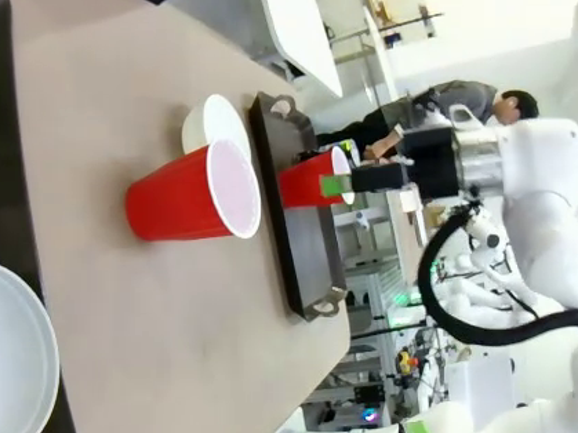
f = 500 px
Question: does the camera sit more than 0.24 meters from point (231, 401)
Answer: yes

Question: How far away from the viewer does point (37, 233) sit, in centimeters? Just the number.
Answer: 36.3

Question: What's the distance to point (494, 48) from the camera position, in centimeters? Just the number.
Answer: 392.4

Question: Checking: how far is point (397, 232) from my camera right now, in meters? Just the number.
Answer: 2.203

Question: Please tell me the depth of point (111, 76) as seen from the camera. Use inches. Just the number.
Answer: 19.7

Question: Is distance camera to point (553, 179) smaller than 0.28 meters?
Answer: no

